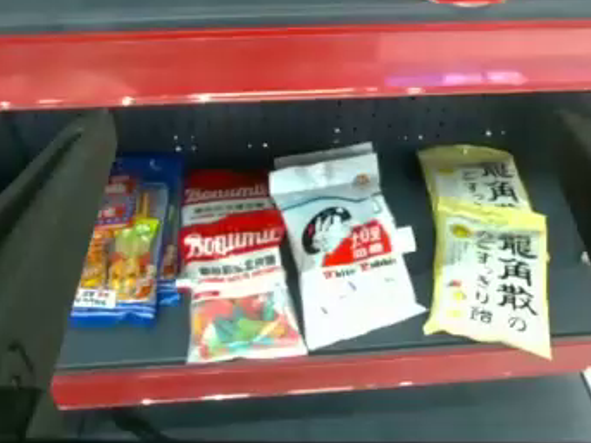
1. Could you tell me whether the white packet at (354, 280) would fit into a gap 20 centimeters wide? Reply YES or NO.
YES
